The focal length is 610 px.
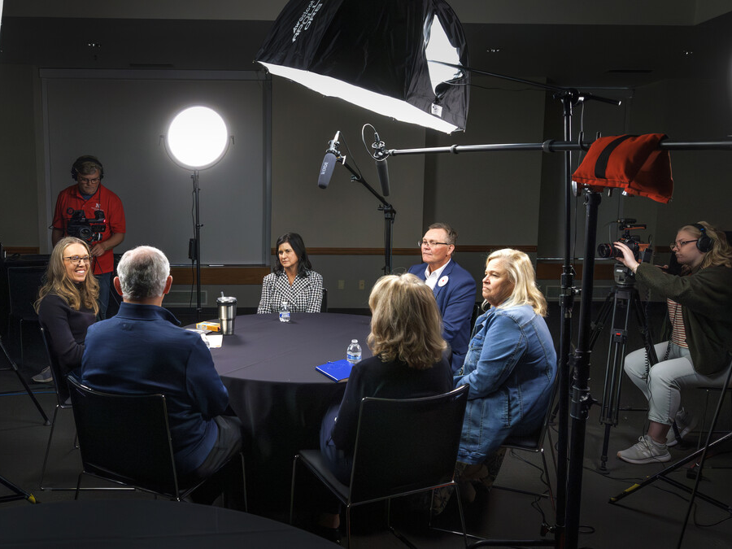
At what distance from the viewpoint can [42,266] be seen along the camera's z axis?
15.1ft

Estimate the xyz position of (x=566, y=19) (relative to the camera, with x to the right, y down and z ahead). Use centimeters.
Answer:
(151, -192, 464)

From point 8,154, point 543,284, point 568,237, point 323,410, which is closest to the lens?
point 568,237

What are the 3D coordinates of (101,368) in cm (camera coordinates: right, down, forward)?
(-85, 30, 192)

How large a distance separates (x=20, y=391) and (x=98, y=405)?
250 cm

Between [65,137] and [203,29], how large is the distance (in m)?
2.34

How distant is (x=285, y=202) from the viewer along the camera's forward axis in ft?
21.1

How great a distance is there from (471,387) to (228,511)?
131 cm

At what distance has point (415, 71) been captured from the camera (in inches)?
54.4

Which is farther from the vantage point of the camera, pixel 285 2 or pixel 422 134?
pixel 422 134

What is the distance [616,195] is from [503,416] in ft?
19.1

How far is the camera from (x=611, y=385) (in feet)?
10.7

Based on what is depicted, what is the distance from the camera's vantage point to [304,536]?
114cm

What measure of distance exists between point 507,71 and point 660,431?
4.61 meters

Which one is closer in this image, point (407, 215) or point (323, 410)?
point (323, 410)

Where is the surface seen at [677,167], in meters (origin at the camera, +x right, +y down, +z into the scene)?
(3.76, -1.30, 7.50)

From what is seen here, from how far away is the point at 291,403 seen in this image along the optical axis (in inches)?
87.1

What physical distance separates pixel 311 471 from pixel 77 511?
1.05 meters

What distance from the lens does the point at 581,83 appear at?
6.94 meters

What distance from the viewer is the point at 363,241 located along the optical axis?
6606 millimetres

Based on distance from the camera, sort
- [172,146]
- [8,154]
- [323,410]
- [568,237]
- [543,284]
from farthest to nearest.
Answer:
[543,284]
[8,154]
[172,146]
[323,410]
[568,237]

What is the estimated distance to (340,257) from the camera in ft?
21.6

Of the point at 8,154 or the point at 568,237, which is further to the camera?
the point at 8,154
